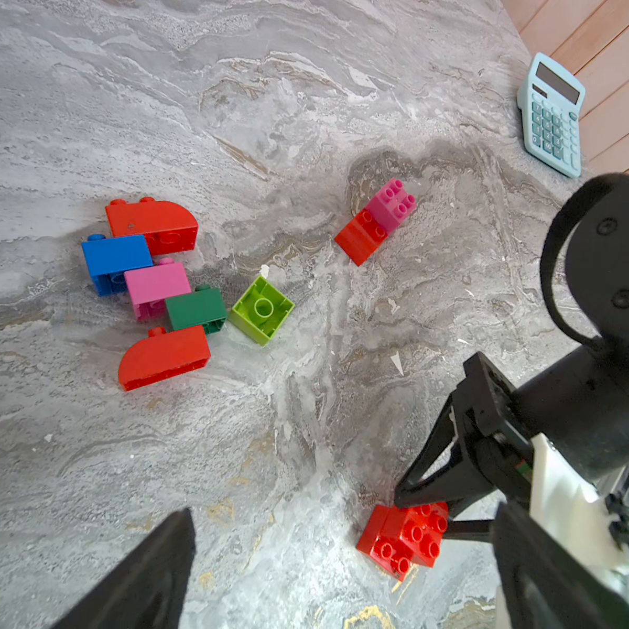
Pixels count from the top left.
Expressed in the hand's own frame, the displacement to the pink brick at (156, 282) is 10.9 cm left, 1.5 cm up and 12.9 cm forward.
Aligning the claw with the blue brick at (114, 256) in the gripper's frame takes 12.9 cm left and 2.9 cm up.
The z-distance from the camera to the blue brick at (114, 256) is 19.7 cm.
